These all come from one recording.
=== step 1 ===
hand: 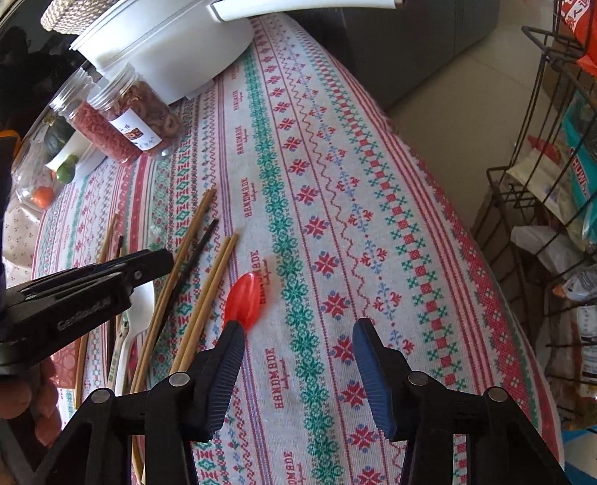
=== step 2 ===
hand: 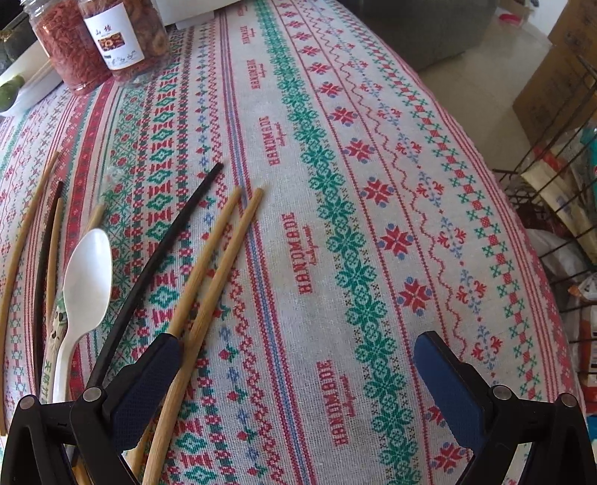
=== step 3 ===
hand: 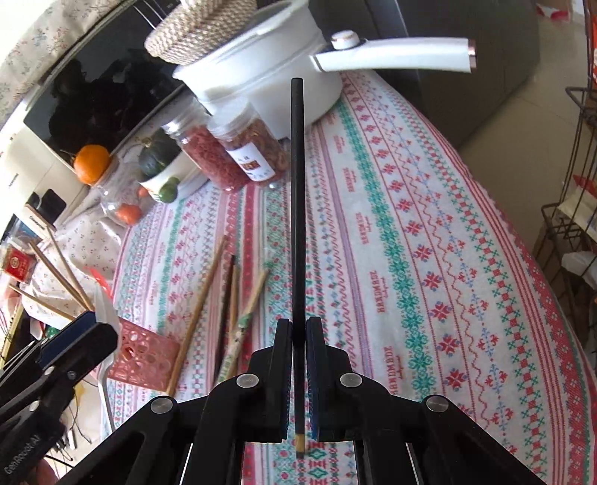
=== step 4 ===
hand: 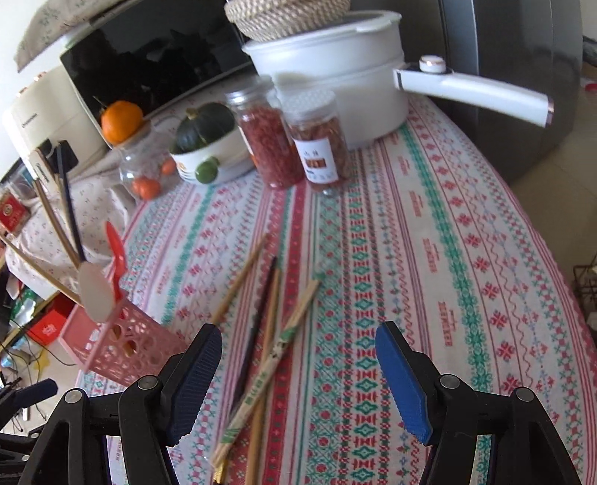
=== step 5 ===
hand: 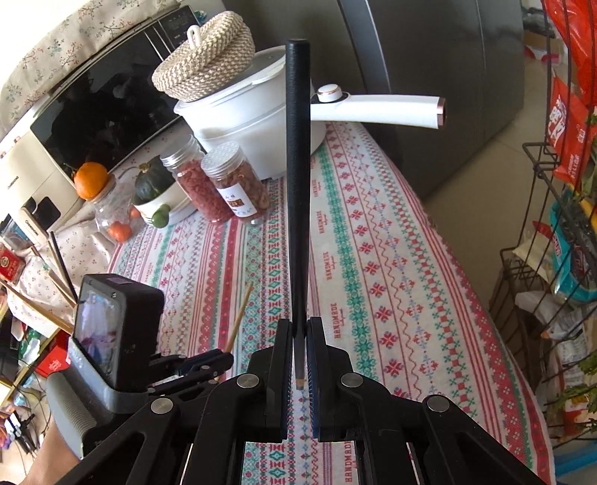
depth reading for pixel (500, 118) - 0.700 meters
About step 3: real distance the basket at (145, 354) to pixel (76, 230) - 0.505 meters
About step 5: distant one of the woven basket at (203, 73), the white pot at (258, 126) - The white pot
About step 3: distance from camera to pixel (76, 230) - 0.524 meters
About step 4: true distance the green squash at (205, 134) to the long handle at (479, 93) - 0.372 meters
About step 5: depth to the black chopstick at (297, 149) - 0.068 meters
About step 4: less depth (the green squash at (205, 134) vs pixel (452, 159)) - Pixel (452, 159)
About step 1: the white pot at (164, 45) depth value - 0.215 meters
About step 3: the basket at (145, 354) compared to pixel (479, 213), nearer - Pixel (479, 213)
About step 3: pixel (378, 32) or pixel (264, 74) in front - Pixel (264, 74)
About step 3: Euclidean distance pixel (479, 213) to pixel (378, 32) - 0.381 meters
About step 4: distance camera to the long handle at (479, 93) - 0.232 meters
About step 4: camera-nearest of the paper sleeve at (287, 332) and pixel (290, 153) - The paper sleeve at (287, 332)
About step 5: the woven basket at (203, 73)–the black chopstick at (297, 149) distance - 0.339 meters
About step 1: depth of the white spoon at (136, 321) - 0.200 meters
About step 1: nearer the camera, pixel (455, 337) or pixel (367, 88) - Pixel (455, 337)
